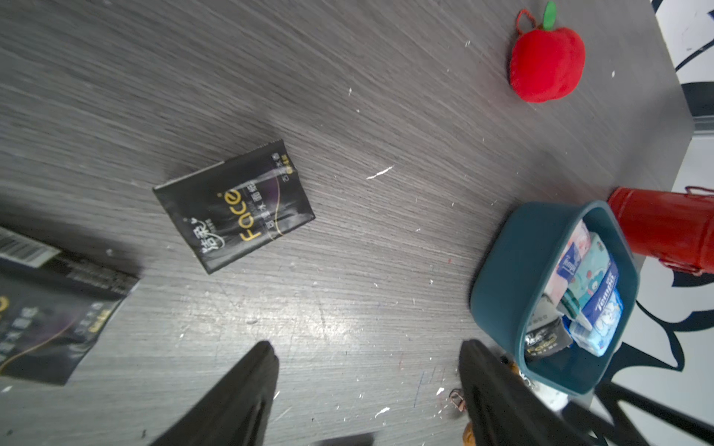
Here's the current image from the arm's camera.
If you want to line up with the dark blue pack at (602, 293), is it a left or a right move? For the dark blue pack at (602, 293), it's right.
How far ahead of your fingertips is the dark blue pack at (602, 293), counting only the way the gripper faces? The dark blue pack at (602, 293): 0.145 m.
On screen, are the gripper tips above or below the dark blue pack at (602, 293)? The gripper tips appear below the dark blue pack at (602, 293) in the picture.
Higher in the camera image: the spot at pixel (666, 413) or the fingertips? The fingertips are higher in the camera image.
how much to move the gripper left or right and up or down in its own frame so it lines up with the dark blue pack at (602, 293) It's 0.263 m to the right and 0.107 m down.
